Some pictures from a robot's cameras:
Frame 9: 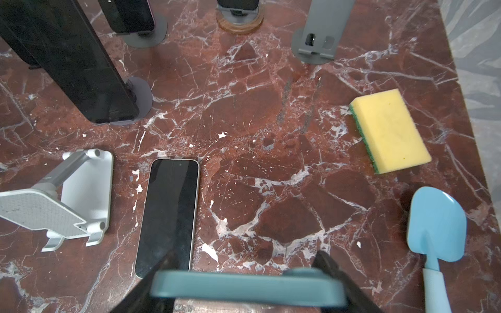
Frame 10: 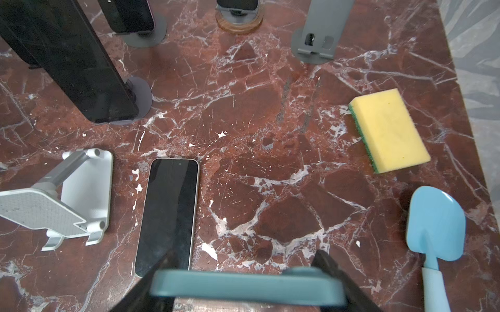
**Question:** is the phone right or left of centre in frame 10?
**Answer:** left

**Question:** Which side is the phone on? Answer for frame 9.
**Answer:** left

